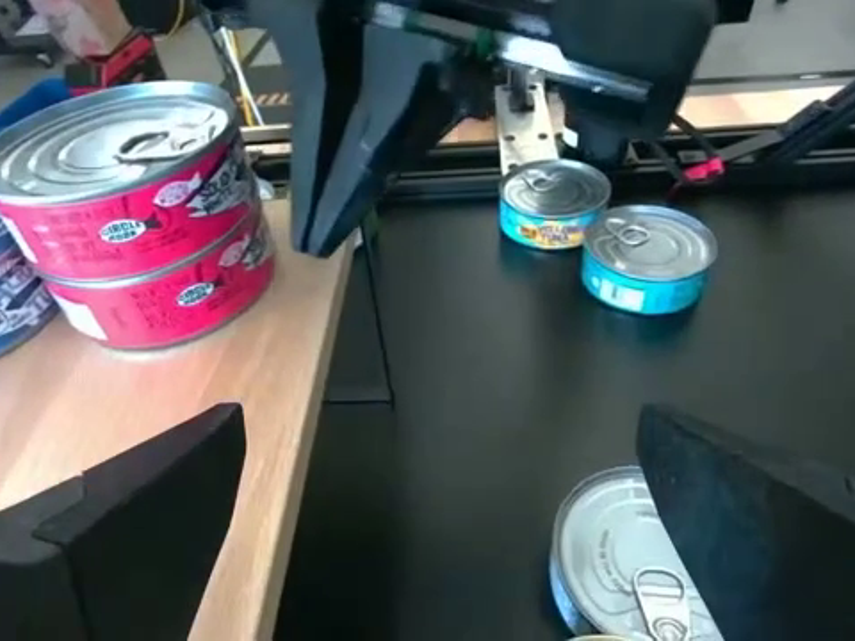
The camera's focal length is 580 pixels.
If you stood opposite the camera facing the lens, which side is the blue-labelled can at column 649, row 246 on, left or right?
Left.

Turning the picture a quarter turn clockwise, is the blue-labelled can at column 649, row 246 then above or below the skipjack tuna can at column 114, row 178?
Below.

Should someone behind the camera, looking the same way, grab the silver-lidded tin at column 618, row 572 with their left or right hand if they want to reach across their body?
Left.

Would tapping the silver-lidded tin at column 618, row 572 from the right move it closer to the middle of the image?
Yes.

